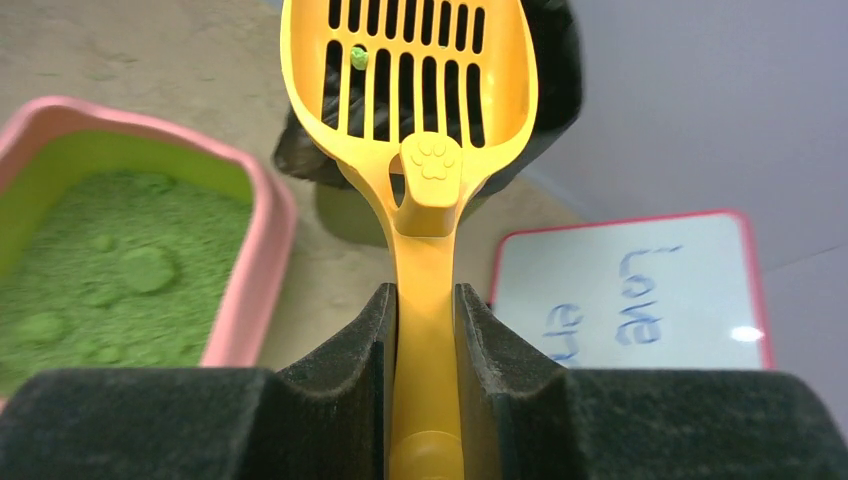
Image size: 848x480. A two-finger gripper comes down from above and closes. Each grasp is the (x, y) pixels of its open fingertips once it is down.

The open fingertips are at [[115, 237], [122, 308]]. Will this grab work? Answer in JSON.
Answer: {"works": false, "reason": "slips"}

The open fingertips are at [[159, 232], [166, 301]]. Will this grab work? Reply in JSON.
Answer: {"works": true}

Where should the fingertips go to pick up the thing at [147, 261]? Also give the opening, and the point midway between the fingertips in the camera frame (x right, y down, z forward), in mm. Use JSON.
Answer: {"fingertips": [[149, 231], [174, 301]], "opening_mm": 88, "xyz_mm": [-300, 20, 477]}

